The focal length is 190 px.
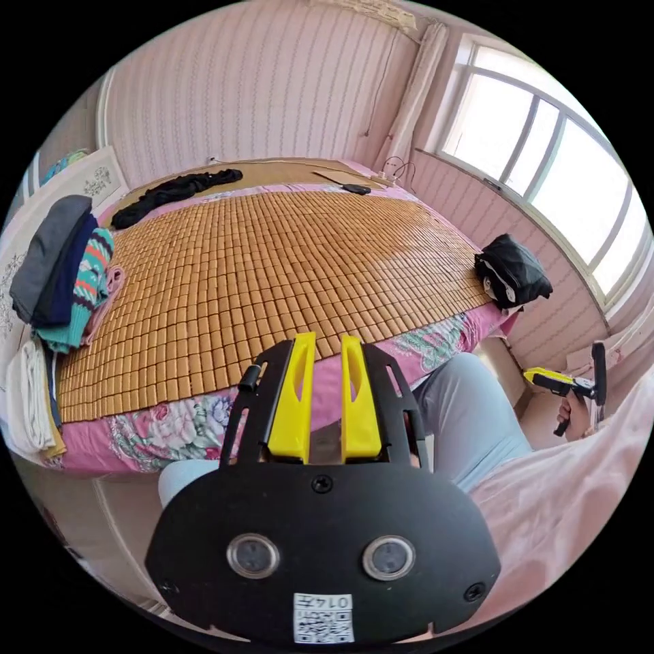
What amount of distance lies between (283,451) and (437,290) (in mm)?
601

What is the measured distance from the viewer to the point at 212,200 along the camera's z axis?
63.8 centimetres

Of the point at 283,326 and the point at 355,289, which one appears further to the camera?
the point at 355,289

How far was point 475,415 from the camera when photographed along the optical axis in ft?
0.945

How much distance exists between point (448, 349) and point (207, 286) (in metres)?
0.609

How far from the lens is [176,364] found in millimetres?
280

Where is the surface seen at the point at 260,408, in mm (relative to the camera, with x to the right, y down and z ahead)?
(-28, 31, 73)

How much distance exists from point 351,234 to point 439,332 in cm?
42.0

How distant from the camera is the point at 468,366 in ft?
1.256

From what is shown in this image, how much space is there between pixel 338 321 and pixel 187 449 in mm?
365

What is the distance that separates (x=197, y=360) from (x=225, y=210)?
62.4 cm

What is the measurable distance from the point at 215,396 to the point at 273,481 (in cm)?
29.3

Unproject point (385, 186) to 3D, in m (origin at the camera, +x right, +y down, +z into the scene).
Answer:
(0.403, -1.051, 1.095)

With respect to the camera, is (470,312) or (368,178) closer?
(470,312)

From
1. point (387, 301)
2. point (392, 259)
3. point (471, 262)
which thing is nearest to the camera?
point (387, 301)

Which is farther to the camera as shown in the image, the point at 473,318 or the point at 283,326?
the point at 473,318

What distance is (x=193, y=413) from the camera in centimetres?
25.0

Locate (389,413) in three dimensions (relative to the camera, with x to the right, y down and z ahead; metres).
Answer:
(0.024, 0.033, 0.072)

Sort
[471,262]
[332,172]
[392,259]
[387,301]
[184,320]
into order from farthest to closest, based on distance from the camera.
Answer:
[332,172] → [471,262] → [392,259] → [387,301] → [184,320]

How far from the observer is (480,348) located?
3.809 ft

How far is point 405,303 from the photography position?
45.8 centimetres

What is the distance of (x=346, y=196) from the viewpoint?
81.3cm

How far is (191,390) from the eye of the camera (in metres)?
0.268
